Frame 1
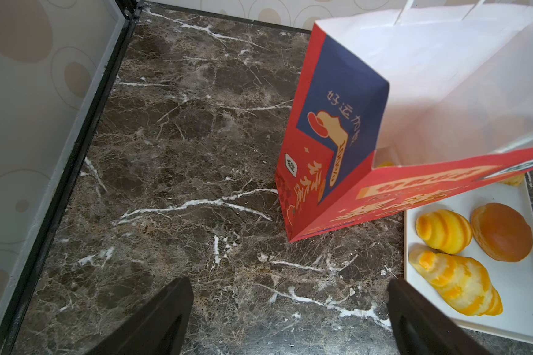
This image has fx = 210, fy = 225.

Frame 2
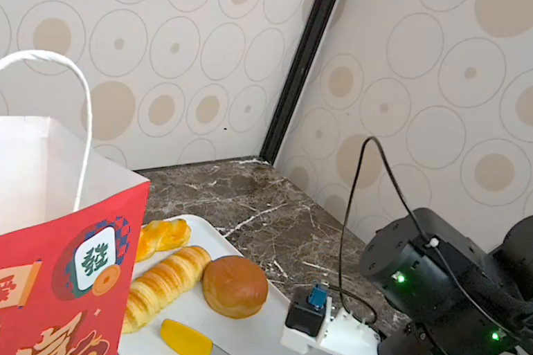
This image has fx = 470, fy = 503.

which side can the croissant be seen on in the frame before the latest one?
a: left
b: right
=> b
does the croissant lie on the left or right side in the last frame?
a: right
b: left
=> b
